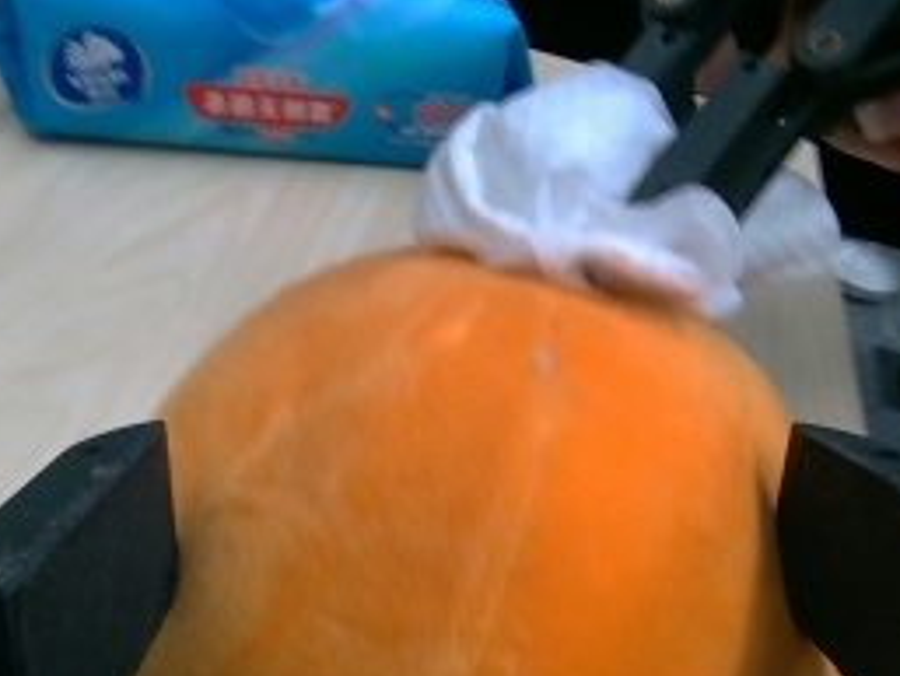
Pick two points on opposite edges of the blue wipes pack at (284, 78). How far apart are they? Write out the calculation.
Actual size ~ 19.7 cm
Edge pixels: (5, 78), (530, 78)
Size in the image = 530 - 5 = 525 px
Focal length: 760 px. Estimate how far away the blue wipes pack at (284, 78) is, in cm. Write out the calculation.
Distance from the camera = focal length * actual size / size in the image = 760 * 19.7 / 525 = 28.5 cm
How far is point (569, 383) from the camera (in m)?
0.104
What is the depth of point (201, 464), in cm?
10.0
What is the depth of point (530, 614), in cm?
9.1
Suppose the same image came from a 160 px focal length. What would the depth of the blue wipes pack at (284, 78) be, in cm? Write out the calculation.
Distance from the camera = focal length * actual size / size in the image = 160 * 19.7 / 525 = 6.0 cm
